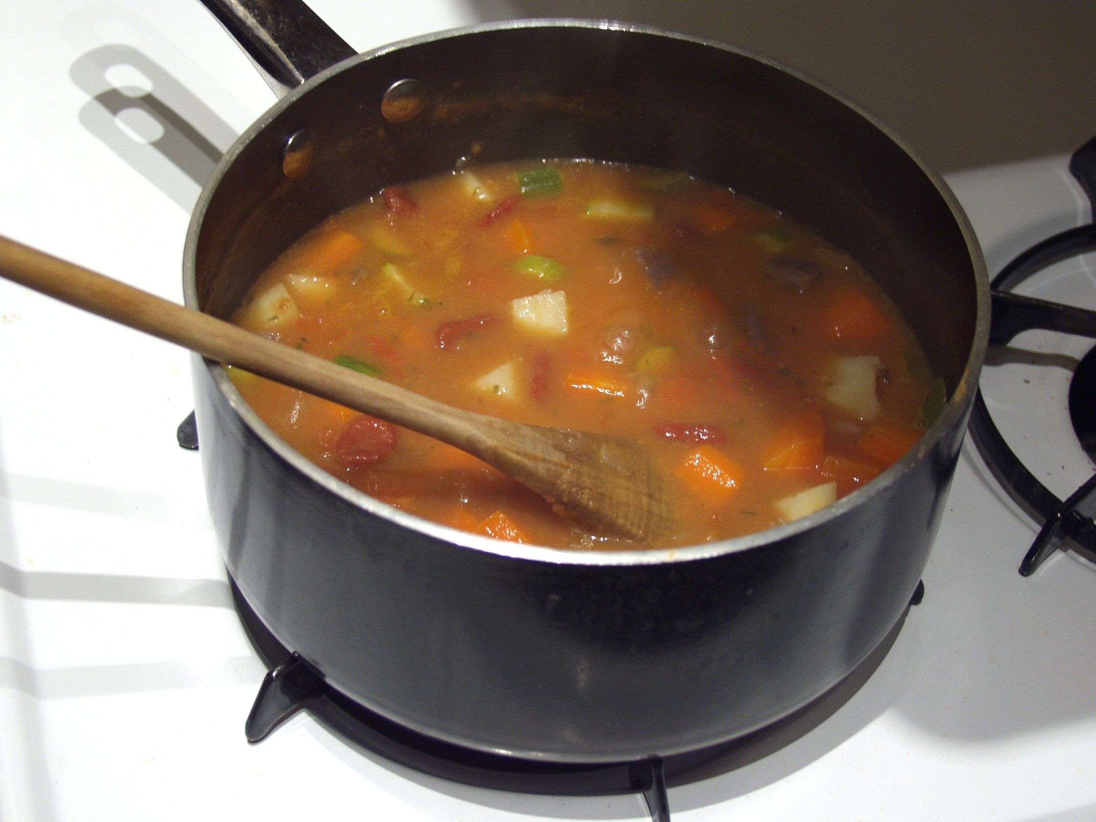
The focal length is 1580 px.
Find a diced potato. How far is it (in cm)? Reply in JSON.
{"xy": [807, 501], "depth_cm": 46.7}
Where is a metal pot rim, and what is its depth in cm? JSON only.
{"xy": [578, 555], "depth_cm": 35.2}
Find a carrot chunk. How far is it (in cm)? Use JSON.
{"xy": [710, 475], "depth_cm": 47.4}
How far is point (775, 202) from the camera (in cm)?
55.4
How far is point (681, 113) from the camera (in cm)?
53.4
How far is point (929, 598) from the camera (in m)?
0.460
